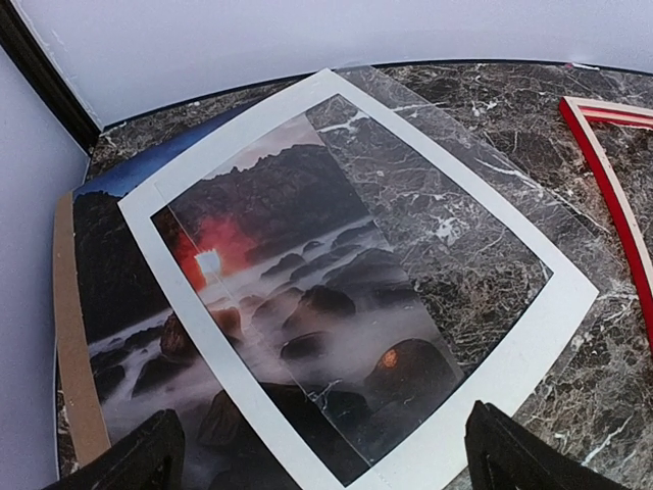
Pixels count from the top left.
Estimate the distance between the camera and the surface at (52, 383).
11.8 inches.
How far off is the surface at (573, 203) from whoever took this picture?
11.8 inches.
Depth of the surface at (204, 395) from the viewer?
9.9 inches.
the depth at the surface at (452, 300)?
10.7 inches.
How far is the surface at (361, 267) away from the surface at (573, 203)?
9.5 inches.
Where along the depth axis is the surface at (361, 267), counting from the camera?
11.3 inches.
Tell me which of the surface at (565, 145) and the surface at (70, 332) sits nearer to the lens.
The surface at (70, 332).
